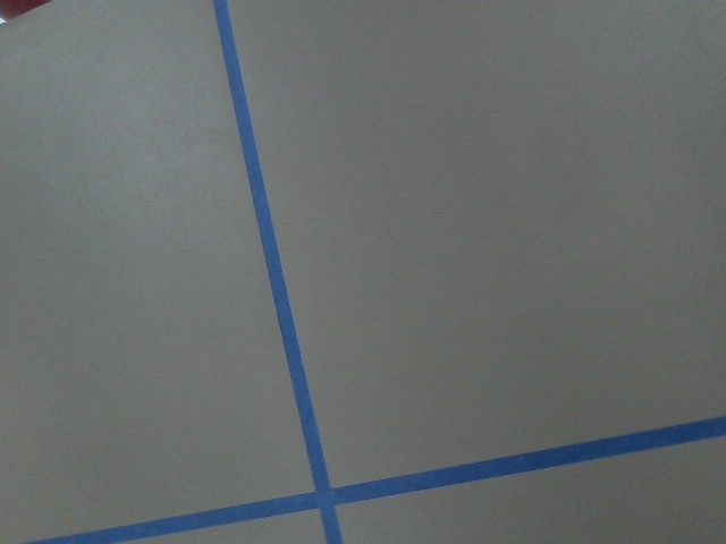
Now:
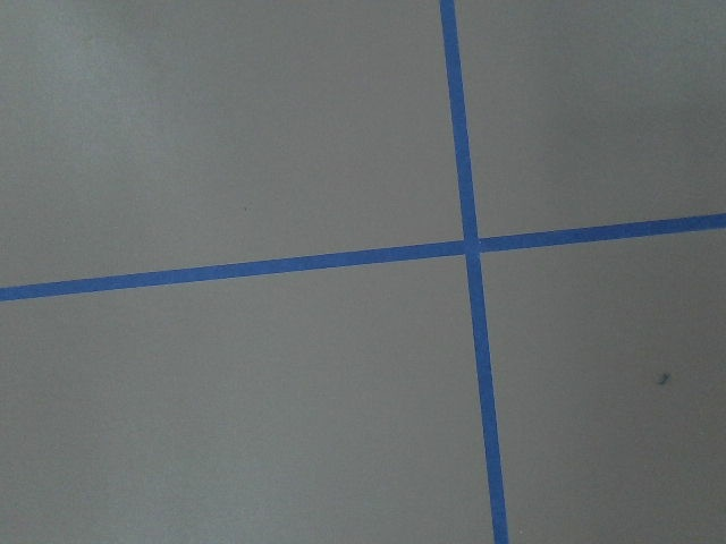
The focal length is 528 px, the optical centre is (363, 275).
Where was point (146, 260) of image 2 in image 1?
[12, 531]
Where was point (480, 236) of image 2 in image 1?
[332, 485]
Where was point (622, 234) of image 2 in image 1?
[492, 472]
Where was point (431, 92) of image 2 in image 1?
[263, 328]
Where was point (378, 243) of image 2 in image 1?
[227, 500]
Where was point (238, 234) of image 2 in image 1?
[92, 498]
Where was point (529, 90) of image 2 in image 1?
[363, 314]
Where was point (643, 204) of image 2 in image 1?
[512, 434]
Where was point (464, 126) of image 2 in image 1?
[300, 361]
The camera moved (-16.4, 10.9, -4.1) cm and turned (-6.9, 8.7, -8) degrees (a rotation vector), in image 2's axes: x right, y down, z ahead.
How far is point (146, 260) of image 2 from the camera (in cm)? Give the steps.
In image 1: (12, 531)
Lens distortion: small
Corrected for the turn = (12, 531) rotated by (6.9, -8.7, 8) degrees = (-128, 423)
Disparity in x = -128 - 146 = -274 px
Pixels from centre = -128 - 363 = -491 px
Depth = (focal length · move right - pixels from centre · move ahead) / disparity = (528 · (-16.4) - (-491) · (-4.1)) / (-274) = (-8659.2 - 2013.1) / (-274) = -10672.3 / (-274) = 38.9 cm
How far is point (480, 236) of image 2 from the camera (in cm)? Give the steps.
In image 1: (332, 485)
Lens distortion: small
Corrected for the turn = (332, 485) rotated by (6.9, -8.7, 8) degrees = (229, 407)
Disparity in x = 229 - 480 = -251 px
Pixels from centre = 229 - 363 = -134 px
Depth = (focal length · move right - pixels from centre · move ahead) / disparity = (528 · (-16.4) - (-134) · (-4.1)) / (-251) = (-8659.2 - 549.4) / (-251) = -9208.6 / (-251) = 36.7 cm
